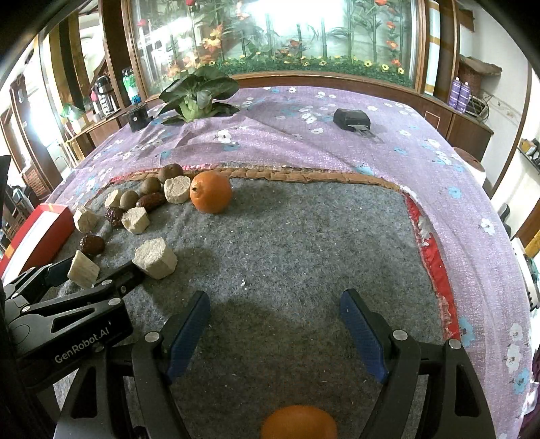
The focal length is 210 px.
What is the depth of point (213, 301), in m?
0.12
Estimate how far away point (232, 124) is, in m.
0.30
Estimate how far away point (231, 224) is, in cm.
16.0
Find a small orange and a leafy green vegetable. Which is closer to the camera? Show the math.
Small orange: at (211, 192), depth ≈ 14.8 cm
Leafy green vegetable: at (190, 95), depth ≈ 29.0 cm
Comparison: 14.8 < 29.0
Closer: small orange
